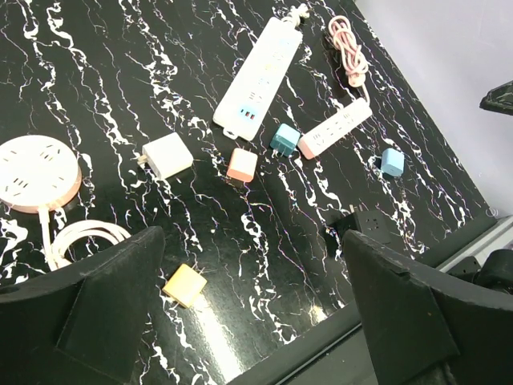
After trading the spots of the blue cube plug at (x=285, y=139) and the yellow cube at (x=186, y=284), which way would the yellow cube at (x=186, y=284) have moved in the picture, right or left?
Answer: right
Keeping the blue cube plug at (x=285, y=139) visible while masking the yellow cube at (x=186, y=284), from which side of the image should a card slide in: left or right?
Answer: left
